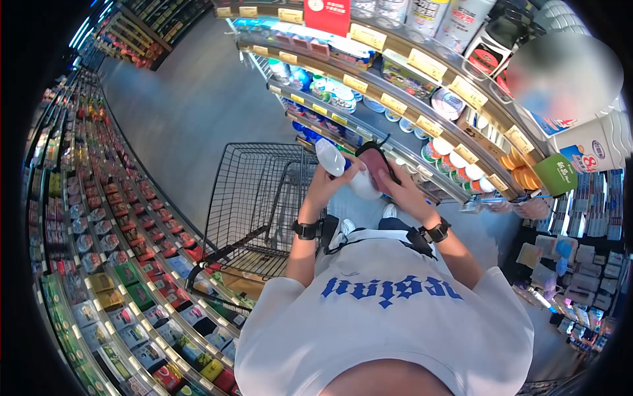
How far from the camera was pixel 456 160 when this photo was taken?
1.749ft

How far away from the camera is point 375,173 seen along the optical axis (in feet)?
1.411

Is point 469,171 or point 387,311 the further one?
point 469,171

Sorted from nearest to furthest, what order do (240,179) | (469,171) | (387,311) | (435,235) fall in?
1. (387,311)
2. (435,235)
3. (469,171)
4. (240,179)

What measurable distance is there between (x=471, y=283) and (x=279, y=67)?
0.885 meters

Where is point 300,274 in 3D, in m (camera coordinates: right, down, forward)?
(-0.066, 0.155, 0.419)

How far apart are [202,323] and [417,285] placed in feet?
3.933

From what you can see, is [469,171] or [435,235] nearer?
[435,235]

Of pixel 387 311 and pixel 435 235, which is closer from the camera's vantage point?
pixel 387 311

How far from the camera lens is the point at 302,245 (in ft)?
1.375

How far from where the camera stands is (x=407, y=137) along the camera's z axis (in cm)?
68.8

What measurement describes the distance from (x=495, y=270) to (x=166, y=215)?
7.274 feet

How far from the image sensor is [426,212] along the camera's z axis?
373mm

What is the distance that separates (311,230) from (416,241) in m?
0.227

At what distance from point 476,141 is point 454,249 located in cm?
25.1

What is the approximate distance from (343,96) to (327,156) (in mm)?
357

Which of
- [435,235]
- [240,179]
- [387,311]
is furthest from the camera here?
[240,179]

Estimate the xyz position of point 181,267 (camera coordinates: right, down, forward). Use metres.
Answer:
(-1.128, 0.486, 1.172)

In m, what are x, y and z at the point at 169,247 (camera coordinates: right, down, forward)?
(-1.282, 0.356, 1.205)

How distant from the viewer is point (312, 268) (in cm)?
43.6

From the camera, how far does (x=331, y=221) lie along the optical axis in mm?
444

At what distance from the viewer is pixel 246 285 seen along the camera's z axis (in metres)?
0.850

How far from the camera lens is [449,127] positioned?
1.286 feet
